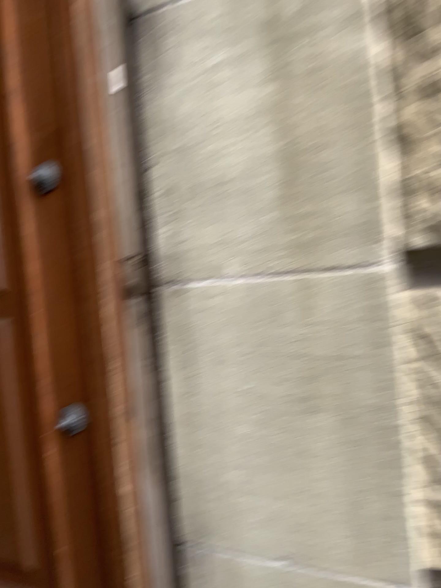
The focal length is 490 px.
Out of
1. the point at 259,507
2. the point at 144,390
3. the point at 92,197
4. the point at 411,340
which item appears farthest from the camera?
the point at 144,390

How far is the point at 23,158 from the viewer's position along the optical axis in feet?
3.44

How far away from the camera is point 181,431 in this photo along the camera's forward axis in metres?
0.95

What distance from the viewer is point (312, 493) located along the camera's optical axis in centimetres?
83

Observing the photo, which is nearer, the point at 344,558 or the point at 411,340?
the point at 411,340

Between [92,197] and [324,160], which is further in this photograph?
[92,197]

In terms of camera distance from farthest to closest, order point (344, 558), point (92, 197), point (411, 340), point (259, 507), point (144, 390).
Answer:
point (144, 390) → point (92, 197) → point (259, 507) → point (344, 558) → point (411, 340)

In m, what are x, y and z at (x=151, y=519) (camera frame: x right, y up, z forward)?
(-0.15, -0.48, 1.04)

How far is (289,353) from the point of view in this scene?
32.9 inches

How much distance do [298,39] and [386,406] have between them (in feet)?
1.97

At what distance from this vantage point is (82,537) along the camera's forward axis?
108cm

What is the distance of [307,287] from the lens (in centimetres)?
81

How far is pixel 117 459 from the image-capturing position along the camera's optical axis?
0.99 metres

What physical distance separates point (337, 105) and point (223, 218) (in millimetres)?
263

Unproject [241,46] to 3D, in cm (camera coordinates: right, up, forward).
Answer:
(3, 42, 84)

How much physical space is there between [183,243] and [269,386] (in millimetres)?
303

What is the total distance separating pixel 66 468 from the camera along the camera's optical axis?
3.52 ft

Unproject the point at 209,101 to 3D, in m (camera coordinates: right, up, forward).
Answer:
(-0.02, 0.34, 0.87)

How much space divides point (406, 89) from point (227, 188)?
0.32 metres

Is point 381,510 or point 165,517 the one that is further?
point 165,517

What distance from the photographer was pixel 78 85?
3.17 feet

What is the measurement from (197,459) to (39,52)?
35.4 inches

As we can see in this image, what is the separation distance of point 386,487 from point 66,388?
0.67 m
